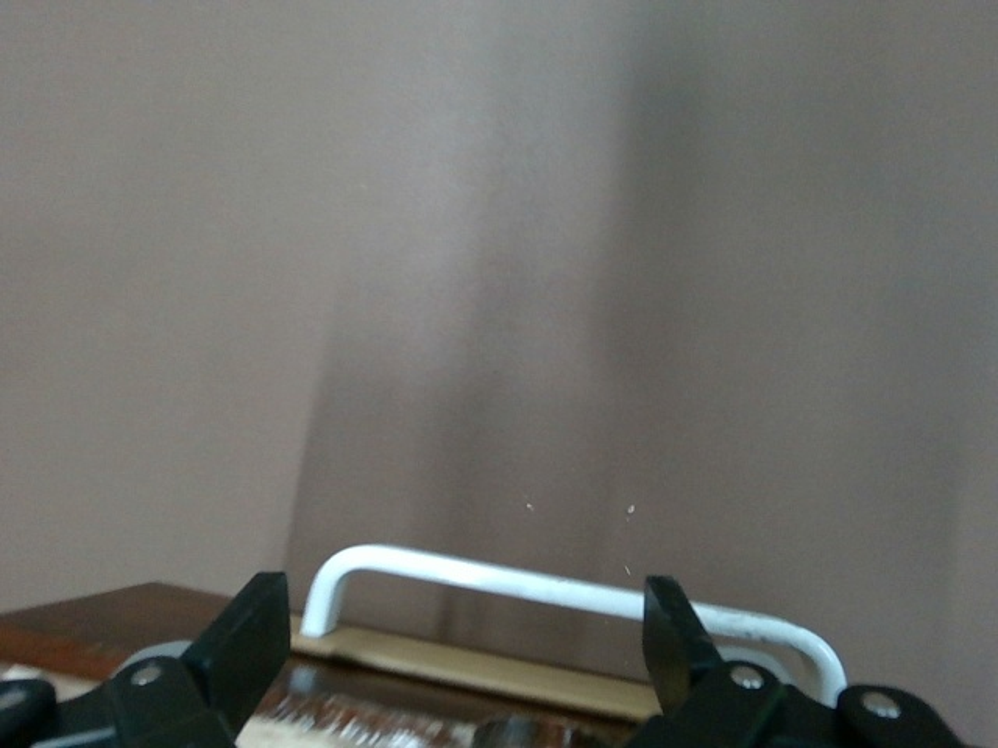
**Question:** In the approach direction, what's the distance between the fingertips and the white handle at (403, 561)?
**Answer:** around 9.5 cm

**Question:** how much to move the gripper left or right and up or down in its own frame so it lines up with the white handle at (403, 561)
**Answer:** 3.3 cm left, 2.4 cm down

